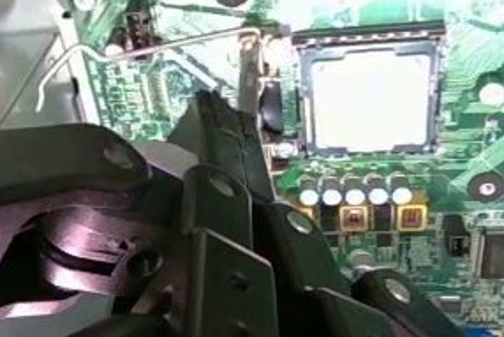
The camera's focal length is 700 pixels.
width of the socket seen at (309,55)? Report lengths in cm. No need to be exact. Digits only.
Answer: 4
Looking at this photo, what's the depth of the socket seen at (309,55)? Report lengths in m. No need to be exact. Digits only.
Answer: 0.20
